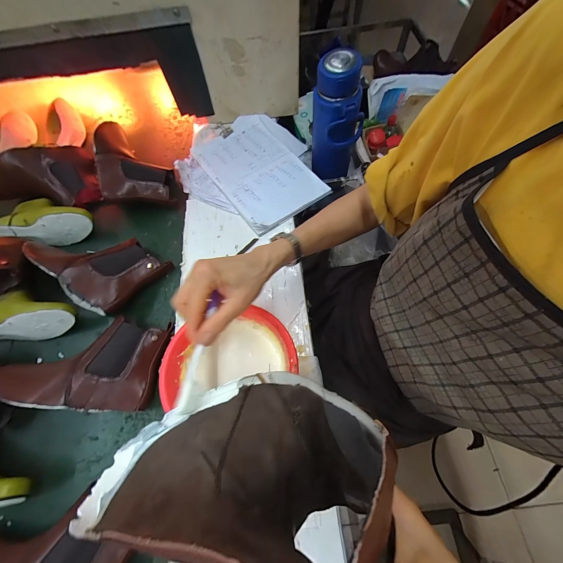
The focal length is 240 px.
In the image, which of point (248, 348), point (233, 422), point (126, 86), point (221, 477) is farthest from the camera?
point (126, 86)

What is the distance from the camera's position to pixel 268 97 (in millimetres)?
615

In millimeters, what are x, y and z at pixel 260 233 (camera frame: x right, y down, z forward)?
(-45, -102, 517)

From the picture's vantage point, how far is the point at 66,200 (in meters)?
0.601

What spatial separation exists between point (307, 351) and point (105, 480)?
0.971 ft

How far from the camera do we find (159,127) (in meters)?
0.734

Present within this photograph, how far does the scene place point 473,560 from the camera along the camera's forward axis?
0.766m

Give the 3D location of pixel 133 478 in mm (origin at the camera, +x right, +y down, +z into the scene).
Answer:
(-119, 159, 195)

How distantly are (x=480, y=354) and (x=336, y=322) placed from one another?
0.294m

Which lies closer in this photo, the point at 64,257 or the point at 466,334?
the point at 466,334

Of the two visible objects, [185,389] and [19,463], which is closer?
[185,389]

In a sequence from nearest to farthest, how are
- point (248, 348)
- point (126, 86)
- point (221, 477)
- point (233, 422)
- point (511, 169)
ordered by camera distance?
point (511, 169), point (221, 477), point (233, 422), point (248, 348), point (126, 86)

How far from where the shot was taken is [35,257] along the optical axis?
17.56 inches

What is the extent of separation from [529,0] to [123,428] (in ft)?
8.331

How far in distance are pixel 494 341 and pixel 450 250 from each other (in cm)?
8.0

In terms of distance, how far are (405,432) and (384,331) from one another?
0.216 m

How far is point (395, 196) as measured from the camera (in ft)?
1.026

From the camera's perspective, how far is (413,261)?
247 millimetres

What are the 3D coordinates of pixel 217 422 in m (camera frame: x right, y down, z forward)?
(-0.062, 0.135, 0.233)

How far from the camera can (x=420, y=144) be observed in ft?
0.838

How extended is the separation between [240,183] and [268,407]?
19.20 inches

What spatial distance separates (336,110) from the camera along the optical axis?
1.595 feet

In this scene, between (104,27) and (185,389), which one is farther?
(104,27)
